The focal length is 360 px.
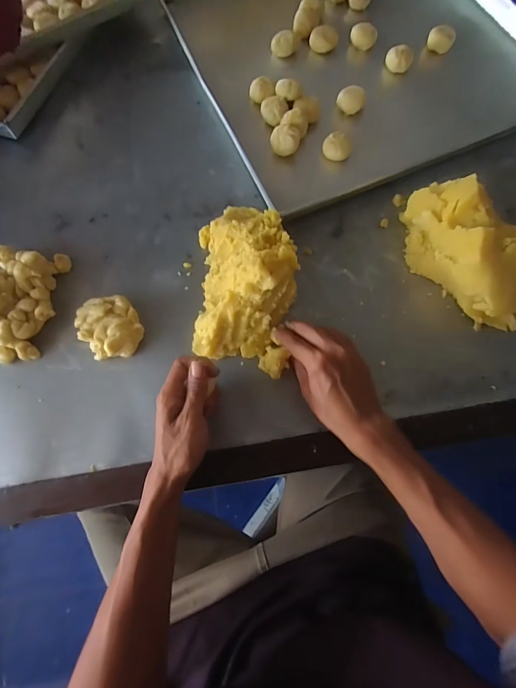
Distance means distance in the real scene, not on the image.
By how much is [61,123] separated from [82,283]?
26.7 cm

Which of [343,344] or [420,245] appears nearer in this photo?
[343,344]

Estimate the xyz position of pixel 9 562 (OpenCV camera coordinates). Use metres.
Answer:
(-1.411, 1.237, 2.057)

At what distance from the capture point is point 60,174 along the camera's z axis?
52.4cm

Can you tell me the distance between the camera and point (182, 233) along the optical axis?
1.664 ft

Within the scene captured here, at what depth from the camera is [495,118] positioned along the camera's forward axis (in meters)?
0.525

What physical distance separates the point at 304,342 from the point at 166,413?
0.164 m

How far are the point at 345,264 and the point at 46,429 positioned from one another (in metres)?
0.421

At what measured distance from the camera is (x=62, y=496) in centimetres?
39.4

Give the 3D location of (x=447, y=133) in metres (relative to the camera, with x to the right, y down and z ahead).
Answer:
(0.277, -0.308, 0.531)

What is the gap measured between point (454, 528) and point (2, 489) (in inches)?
18.25

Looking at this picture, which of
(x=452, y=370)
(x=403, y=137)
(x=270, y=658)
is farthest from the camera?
(x=403, y=137)

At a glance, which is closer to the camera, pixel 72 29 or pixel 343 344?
pixel 343 344

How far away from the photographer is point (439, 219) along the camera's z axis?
0.433 metres

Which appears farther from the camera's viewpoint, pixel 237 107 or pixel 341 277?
pixel 237 107

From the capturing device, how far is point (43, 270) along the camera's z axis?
0.466m

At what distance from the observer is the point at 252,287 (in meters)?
0.403

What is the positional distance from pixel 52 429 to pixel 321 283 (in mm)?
372

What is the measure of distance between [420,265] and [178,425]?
1.193ft

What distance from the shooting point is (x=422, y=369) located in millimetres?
441

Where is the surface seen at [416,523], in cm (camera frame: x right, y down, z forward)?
(15.2, 17.3, 34.9)

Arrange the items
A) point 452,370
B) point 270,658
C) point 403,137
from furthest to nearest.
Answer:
point 403,137
point 452,370
point 270,658

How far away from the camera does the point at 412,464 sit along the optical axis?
1.120 ft
